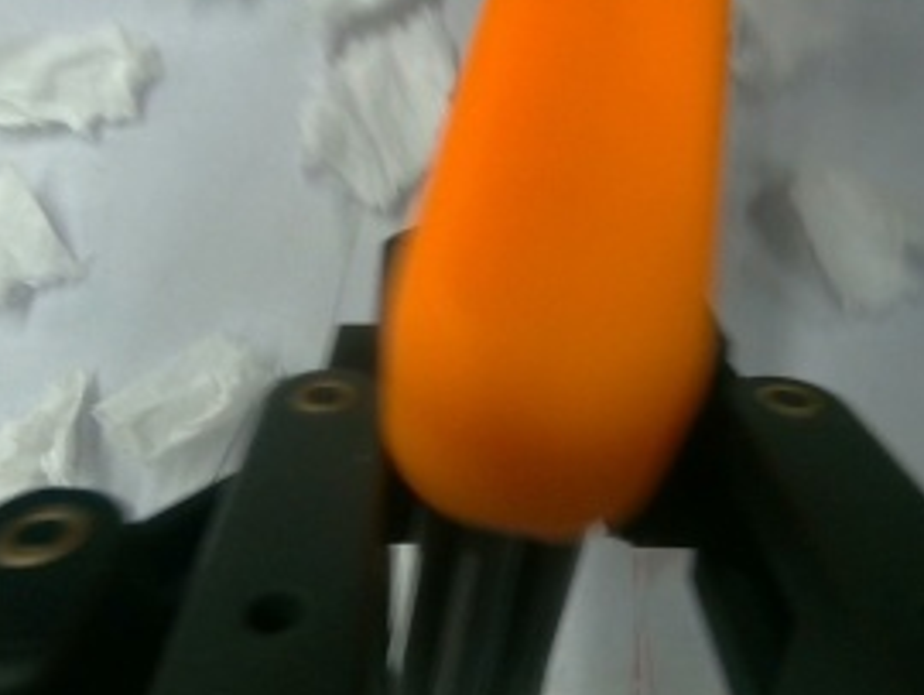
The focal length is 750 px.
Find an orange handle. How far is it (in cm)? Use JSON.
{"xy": [549, 330], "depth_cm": 7.4}
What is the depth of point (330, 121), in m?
0.206
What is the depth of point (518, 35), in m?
0.087
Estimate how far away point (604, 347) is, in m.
0.074
